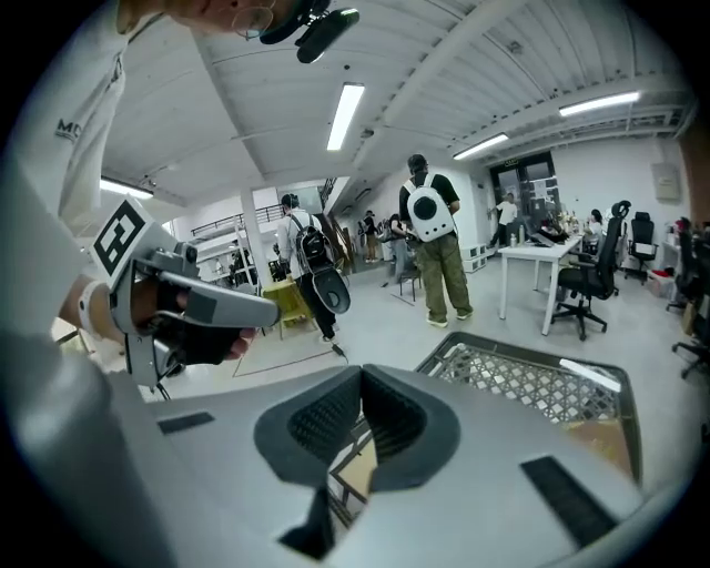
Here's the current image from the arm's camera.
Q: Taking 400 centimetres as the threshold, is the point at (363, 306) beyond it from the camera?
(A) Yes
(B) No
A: B
